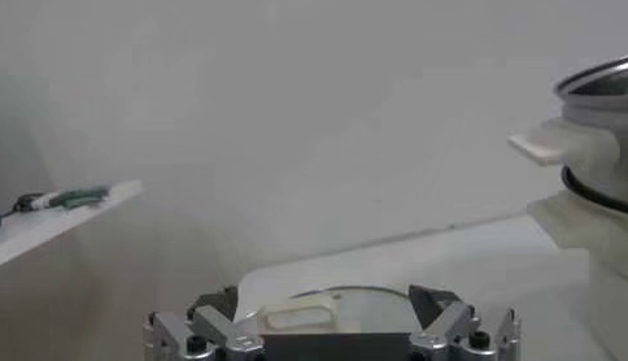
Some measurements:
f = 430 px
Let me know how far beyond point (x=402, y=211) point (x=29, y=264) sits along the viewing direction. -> 11.3cm
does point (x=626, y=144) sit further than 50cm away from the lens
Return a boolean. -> False
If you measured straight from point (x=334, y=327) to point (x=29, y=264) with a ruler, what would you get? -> 68.2cm
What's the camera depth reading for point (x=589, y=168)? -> 27.2cm
